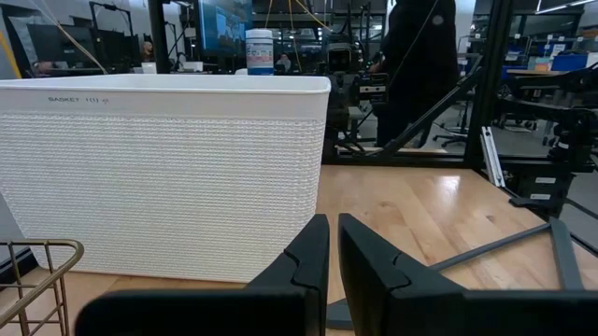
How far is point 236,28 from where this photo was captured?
1.275 m

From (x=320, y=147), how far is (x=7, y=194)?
34.6cm

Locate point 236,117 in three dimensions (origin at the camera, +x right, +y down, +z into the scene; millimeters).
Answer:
(-59, -50, 277)

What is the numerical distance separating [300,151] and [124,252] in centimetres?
24.5

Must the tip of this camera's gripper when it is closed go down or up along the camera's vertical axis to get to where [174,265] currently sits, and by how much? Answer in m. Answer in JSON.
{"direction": "down", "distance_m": 0.092}

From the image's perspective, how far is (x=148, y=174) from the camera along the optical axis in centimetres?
30.7

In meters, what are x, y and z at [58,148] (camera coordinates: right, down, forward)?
(-0.244, -0.023, 0.300)

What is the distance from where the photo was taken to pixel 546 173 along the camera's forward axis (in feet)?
2.417

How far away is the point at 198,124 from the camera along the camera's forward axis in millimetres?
282

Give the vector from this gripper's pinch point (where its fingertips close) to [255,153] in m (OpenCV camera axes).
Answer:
(-0.054, -0.036, 0.182)

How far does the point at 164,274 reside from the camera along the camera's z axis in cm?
36.3

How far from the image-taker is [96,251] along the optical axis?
0.355 m

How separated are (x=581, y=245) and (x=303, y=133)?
44.8 cm

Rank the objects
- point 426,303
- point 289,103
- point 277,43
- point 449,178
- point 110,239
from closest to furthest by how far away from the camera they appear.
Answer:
point 426,303
point 289,103
point 110,239
point 449,178
point 277,43

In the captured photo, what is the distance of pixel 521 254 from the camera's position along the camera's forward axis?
40.0 cm

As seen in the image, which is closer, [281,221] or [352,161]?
[281,221]

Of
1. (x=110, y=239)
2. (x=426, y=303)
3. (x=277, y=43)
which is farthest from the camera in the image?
(x=277, y=43)

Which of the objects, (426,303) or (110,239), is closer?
(426,303)

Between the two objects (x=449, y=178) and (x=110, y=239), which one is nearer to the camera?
(x=110, y=239)

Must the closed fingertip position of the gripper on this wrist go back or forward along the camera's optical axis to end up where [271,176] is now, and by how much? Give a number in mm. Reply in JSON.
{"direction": "forward", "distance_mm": 191}

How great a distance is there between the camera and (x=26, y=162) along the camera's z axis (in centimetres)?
30.9

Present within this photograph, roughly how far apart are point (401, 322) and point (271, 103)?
0.238m

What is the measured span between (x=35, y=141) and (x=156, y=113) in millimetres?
134

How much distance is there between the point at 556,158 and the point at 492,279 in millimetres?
603

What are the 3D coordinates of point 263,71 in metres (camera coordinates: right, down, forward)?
(-0.159, -0.412, 1.243)

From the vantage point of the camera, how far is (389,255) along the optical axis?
7.2 centimetres

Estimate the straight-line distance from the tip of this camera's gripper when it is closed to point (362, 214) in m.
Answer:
0.417
